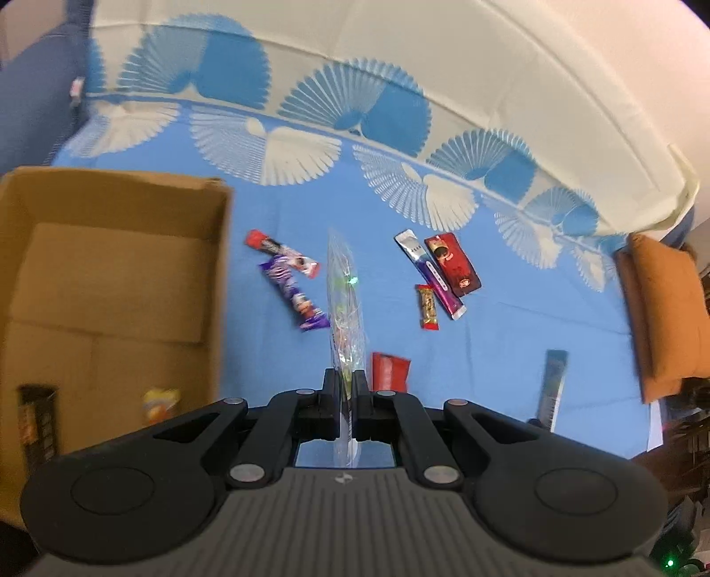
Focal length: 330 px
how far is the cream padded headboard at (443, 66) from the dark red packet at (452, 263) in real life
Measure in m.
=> 0.331 metres
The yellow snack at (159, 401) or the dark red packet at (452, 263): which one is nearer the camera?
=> The yellow snack
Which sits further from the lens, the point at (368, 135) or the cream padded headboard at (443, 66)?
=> The point at (368, 135)
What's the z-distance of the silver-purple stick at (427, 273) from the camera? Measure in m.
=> 0.490 metres
